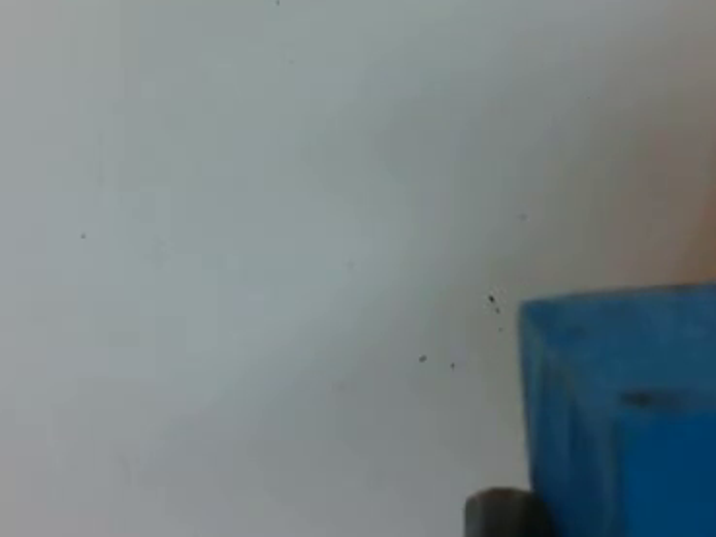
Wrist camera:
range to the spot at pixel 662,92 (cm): 37
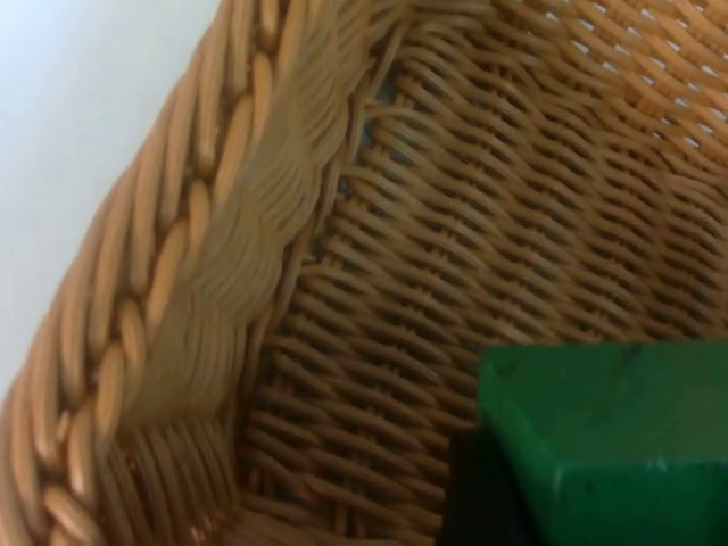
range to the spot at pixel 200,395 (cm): 13
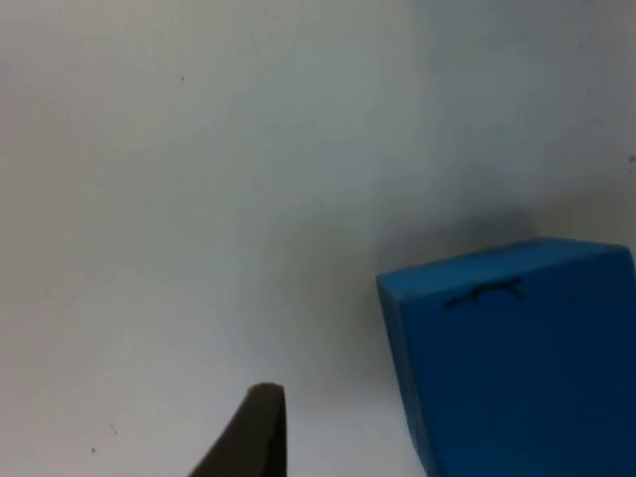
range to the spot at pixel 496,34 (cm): 18
